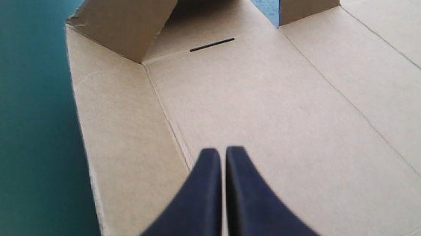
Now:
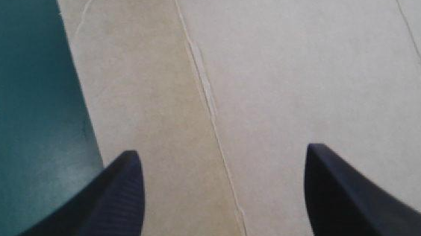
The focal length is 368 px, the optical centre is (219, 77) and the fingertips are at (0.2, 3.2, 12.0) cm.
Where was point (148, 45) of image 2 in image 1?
[135, 110]
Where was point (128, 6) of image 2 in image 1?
[121, 86]
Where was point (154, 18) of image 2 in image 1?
[140, 99]
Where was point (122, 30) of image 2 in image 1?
[114, 94]
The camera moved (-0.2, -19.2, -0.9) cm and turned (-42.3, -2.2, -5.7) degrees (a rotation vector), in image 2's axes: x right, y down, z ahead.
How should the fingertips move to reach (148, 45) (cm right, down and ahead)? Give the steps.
Same point in image 1: (135, 110)
Lens distortion: small
Without the rotation = (135, 110) rotated by (42.3, 2.2, 5.7) degrees = (144, -212)
Disparity in y = -212 - 45 = -257 px
Pixels from centre = -212 - 77 = -289 px
Depth = (focal length × move down - pixels from centre × move ahead) / disparity = (368 × (-19.2) - (-289) × (-0.9)) / (-257) = (-7065.6 - 260.1) / (-257) = -7325.7 / (-257) = 28.5 cm
Right of the camera = (x - centre x) × depth / focal length = (148 - 219) × 28.5 / 368 = -5.5 cm
Down from the camera = (y - centre y) × depth / focal length = (45 - 77) × 28.5 / 368 = -2.5 cm
From the fingertips = (right, down, depth) - fingertips = (-5.5, -2.5, 28.5) - (0.2, 3.2, 12.0) = (-5.7, -5.7, 16.5) cm
Between the fingers? no
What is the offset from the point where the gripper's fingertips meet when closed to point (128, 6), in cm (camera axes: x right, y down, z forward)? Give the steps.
Same point in image 1: (121, 86)
Lens distortion: small
Without the rotation = (121, 86) rotated by (42.3, 2.2, 5.7) degrees = (123, -254)
Disparity in y = -254 - 6 = -260 px
Pixels from centre = -254 - 77 = -331 px
Depth = (focal length × move down - pixels from centre × move ahead) / disparity = (368 × (-19.2) - (-331) × (-0.9)) / (-260) = (-7065.6 - 297.9) / (-260) = -7363.5 / (-260) = 28.3 cm
Right of the camera = (x - centre x) × depth / focal length = (128 - 219) × 28.3 / 368 = -7.0 cm
Down from the camera = (y - centre y) × depth / focal length = (6 - 77) × 28.3 / 368 = -5.5 cm
From the fingertips = (right, down, depth) - fingertips = (-7.0, -5.5, 28.3) - (0.2, 3.2, 12.0) = (-7.2, -8.7, 16.3) cm
Between the fingers? no
